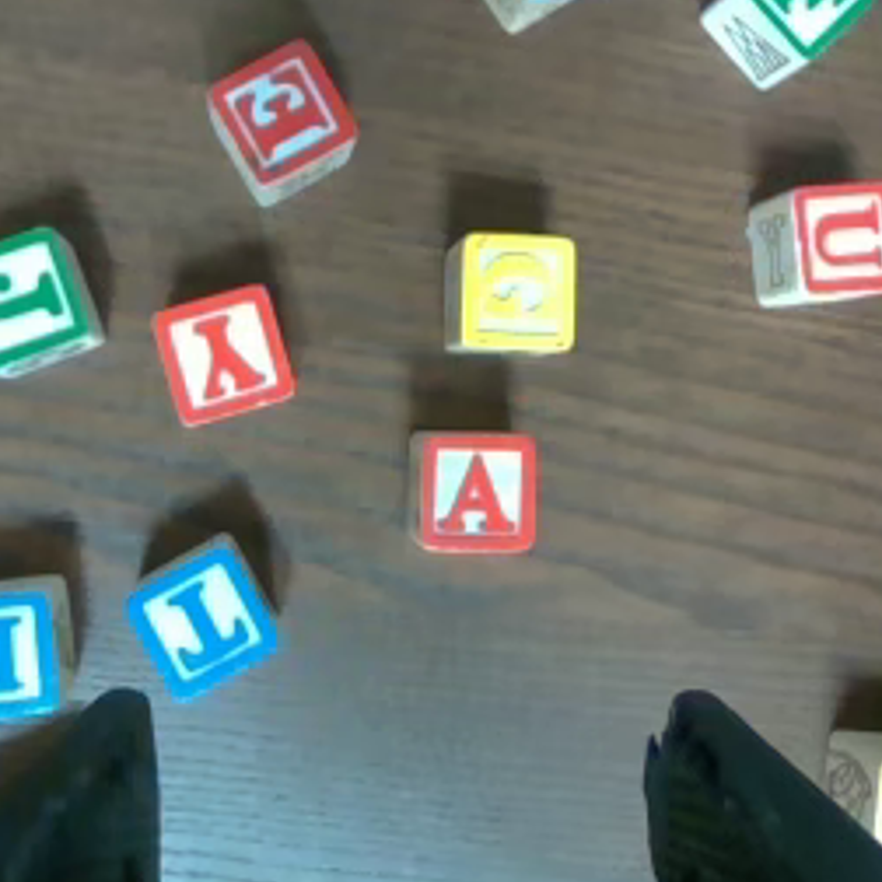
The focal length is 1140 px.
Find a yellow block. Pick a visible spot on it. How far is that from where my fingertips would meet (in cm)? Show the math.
Where the fingertips would meet: pixel (385, 757), depth ~ 9.5 cm
Yellow block: pixel (516, 267), depth ~ 30.0 cm
Forward = object depth - fingertip depth = 30.0 - 9.5 = 20.5 cm
Right of the fingertips ~ 3.2 cm
Down from the fingertips ~ -5.7 cm
Total distance = sqrt(forward**2 + right**2 + down**2) = sqrt(20.5**2 + 3.2**2 + (-5.7)**2) = 21.5 cm
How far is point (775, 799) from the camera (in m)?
0.07
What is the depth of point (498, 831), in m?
0.32
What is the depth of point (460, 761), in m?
0.32
